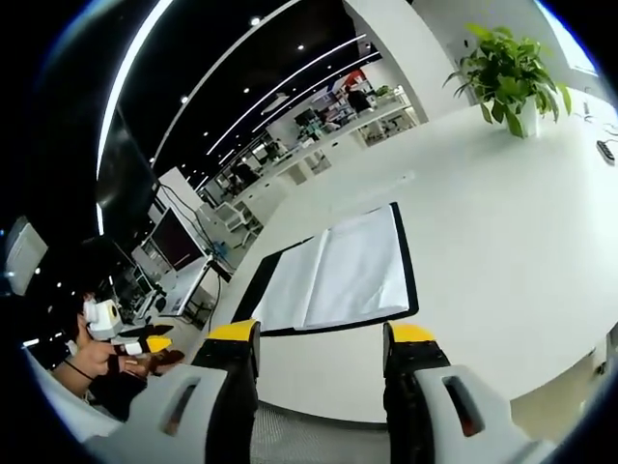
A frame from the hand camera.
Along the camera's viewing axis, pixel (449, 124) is 69 centimeters out.
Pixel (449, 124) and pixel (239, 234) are 348 centimeters apart.
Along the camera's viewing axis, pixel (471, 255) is 25 centimeters out.
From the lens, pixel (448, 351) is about 18 centimeters away.
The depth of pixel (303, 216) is 81 centimeters.
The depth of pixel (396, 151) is 78 centimeters.
